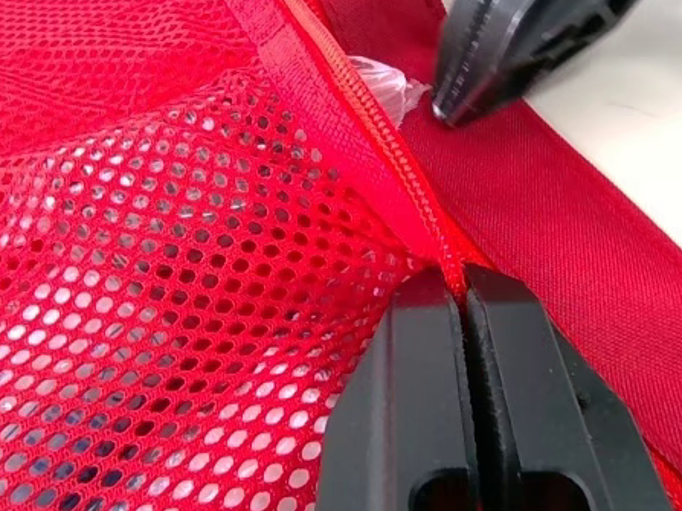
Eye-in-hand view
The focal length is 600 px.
Q: distance between pixel column 482, row 177 and pixel column 41, row 365 (cm)? Leave out the unit.
9.2
If I'm looking through this camera, how far away is the zip at column 363, row 106 (cm)? Leave out the unit.
9.9
Does pixel column 60, row 6 lie farther from the camera than pixel column 514, row 176? Yes or no?
yes
Give me the depth of pixel column 482, row 177. Use cm. Leave out the unit.
13.1
